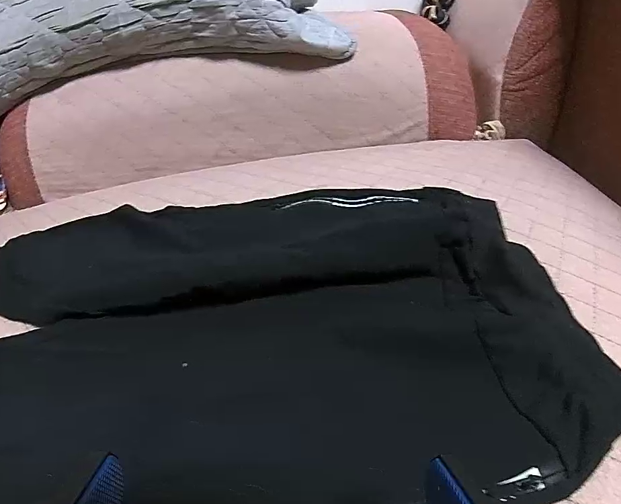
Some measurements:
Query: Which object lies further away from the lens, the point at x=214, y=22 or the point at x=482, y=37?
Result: The point at x=482, y=37
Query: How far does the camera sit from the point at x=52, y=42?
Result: 0.489 metres
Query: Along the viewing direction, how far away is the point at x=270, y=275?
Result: 0.277 metres
